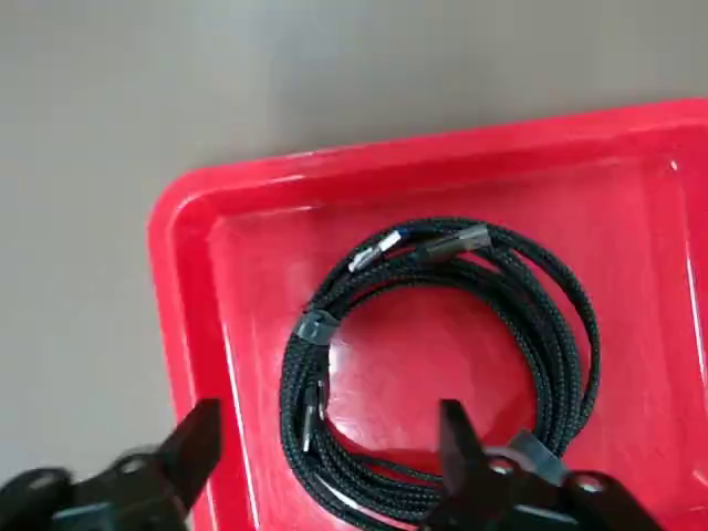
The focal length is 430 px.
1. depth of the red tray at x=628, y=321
The depth is 0.260 meters.
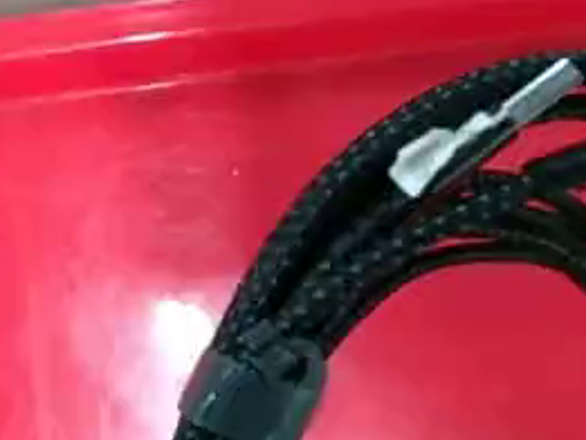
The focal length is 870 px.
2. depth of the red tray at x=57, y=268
The depth is 0.316 meters.
